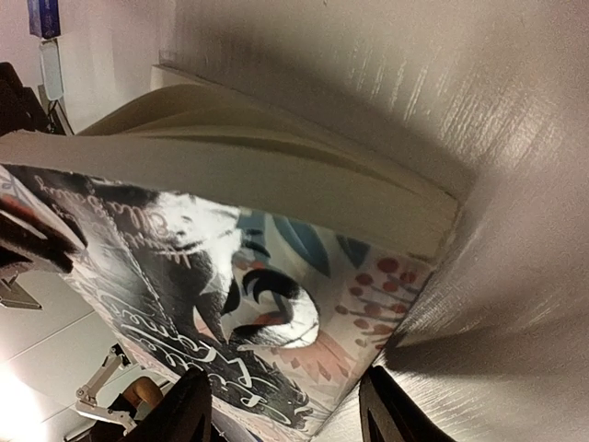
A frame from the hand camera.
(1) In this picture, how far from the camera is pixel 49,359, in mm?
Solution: roughly 1409mm
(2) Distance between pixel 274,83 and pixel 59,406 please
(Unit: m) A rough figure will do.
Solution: roughly 2.45m
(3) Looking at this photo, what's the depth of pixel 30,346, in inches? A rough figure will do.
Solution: roughly 52in
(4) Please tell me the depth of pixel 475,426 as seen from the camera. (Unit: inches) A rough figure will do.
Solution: roughly 3in
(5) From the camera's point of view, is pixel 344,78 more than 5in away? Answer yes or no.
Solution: no
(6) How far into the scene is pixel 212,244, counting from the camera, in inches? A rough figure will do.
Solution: roughly 2in
